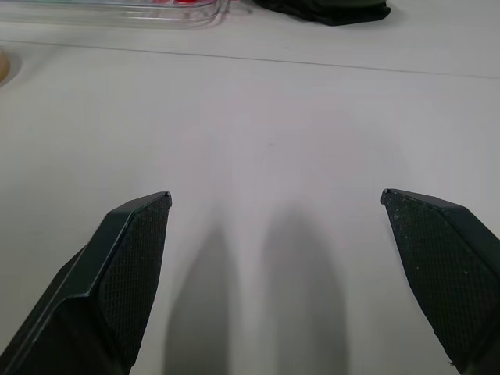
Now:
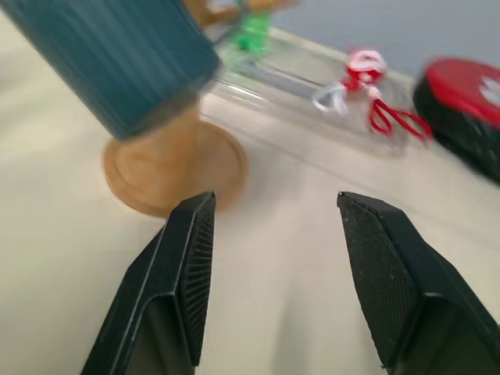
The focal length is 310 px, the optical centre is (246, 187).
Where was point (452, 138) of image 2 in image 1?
out of view
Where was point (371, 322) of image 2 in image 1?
on the gripper
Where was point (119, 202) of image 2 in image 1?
out of view
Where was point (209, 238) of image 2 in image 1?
on the gripper
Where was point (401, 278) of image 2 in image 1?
on the gripper
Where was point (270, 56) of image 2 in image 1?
out of view
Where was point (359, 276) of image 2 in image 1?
on the gripper
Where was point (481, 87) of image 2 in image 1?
out of view
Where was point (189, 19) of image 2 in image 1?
out of view
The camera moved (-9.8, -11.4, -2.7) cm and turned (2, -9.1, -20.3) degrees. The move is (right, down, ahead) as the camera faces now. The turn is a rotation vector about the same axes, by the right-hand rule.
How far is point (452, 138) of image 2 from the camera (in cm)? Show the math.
Same point in image 1: out of view, so can't triangulate
Depth ≈ 34.2 cm
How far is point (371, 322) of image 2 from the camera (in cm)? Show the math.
Same point in image 1: it moves with the camera, so can't triangulate
Depth ≈ 7.5 cm
